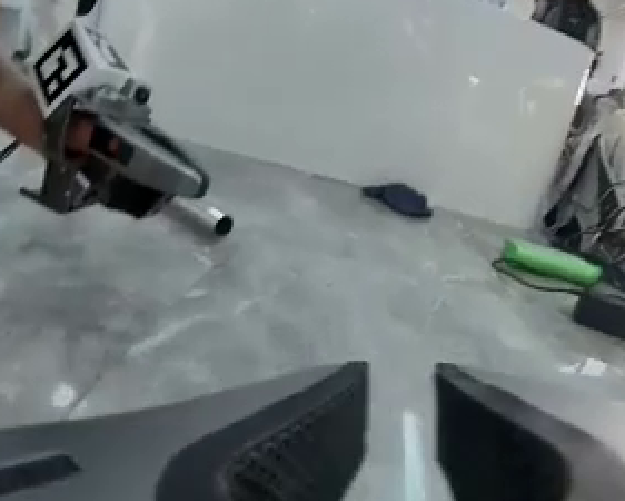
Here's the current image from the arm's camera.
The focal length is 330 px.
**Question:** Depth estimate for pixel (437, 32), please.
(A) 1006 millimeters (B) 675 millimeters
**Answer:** B

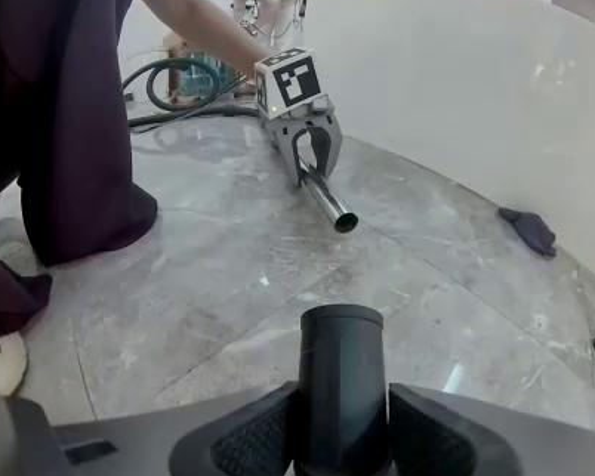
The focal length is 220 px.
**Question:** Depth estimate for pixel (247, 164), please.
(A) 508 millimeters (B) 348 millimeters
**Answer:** A

